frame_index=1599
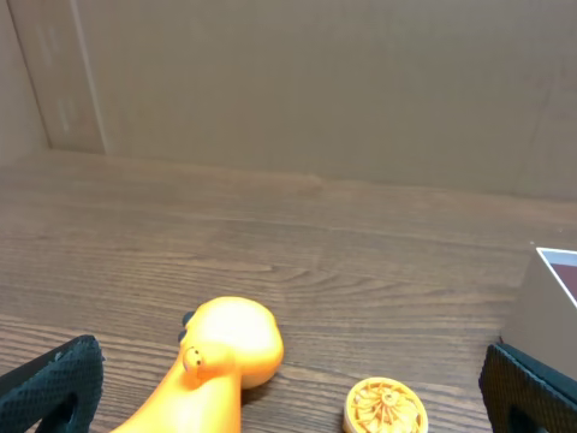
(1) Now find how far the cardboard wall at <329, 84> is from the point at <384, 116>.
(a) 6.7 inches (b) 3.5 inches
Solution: b
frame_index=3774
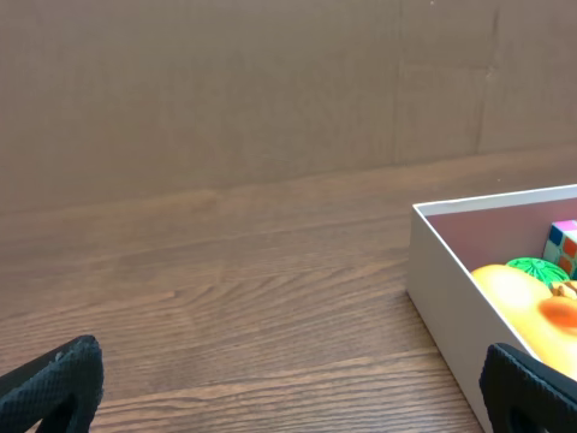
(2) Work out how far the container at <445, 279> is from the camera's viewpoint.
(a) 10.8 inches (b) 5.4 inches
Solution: a
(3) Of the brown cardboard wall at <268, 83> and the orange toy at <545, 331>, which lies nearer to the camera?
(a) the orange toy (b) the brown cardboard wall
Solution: a
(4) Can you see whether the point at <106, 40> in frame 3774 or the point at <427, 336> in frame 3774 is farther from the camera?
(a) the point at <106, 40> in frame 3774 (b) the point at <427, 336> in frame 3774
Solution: a
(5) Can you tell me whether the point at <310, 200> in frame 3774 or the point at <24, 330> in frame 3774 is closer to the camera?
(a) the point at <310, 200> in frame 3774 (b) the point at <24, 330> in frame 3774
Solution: b
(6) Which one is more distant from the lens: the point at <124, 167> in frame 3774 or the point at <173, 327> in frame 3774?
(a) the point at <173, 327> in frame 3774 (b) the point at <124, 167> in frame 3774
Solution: b
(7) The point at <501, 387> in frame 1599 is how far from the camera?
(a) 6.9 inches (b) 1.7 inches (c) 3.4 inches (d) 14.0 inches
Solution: c
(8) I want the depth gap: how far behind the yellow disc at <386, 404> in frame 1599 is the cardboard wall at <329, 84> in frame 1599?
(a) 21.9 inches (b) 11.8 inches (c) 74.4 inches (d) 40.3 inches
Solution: b
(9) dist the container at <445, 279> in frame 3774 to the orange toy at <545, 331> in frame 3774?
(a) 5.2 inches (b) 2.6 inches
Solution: b
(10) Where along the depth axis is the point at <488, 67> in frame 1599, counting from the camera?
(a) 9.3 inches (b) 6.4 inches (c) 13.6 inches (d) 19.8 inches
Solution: d
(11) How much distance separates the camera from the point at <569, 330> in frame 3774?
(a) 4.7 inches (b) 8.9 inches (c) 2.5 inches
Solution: b
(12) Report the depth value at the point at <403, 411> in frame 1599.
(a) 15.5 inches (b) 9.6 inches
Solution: b
